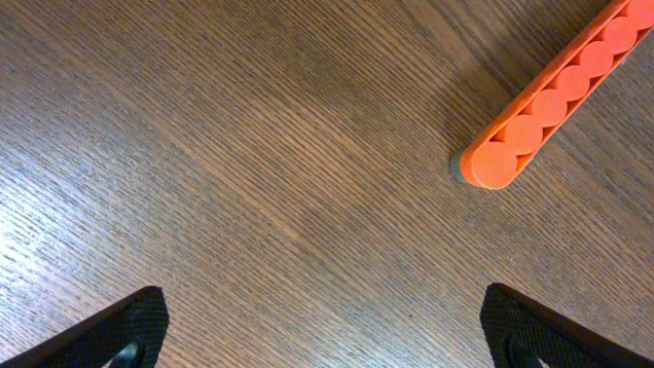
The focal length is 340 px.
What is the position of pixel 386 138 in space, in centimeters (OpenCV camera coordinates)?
(2.5, -2.0, 14.4)

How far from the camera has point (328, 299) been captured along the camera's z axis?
148mm

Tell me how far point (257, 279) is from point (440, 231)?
0.274 feet

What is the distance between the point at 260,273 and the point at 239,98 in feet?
0.246

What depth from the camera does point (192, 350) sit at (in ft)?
0.474

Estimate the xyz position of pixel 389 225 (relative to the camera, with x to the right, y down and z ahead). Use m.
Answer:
(0.027, 0.018, 0.147)

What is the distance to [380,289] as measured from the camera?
0.149 meters

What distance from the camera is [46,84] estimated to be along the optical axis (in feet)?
0.432

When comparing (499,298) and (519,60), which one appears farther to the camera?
(519,60)

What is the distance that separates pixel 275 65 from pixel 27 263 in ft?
0.430

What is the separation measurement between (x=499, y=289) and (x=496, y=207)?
71 millimetres

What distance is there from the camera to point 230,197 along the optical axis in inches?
5.55

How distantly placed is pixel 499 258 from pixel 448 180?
0.044 metres

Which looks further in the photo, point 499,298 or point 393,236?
point 393,236

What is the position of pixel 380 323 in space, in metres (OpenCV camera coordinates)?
(0.024, 0.063, 0.150)

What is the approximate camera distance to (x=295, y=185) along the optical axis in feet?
0.468

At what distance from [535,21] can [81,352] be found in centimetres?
19.2

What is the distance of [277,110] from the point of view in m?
0.140

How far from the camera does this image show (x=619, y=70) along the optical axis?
5.92 inches

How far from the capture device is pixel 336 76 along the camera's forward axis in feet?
0.461

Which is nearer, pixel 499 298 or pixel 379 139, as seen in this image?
pixel 499 298
